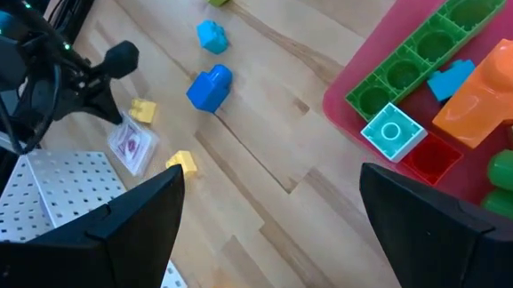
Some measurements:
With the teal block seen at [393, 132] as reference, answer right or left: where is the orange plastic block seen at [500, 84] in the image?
right

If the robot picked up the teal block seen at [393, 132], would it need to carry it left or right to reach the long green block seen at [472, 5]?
right

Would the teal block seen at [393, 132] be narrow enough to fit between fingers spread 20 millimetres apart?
No.

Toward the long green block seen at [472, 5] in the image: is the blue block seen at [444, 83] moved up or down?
up

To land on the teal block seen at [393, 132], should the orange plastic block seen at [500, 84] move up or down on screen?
down

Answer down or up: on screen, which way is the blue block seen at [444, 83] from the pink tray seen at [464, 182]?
up

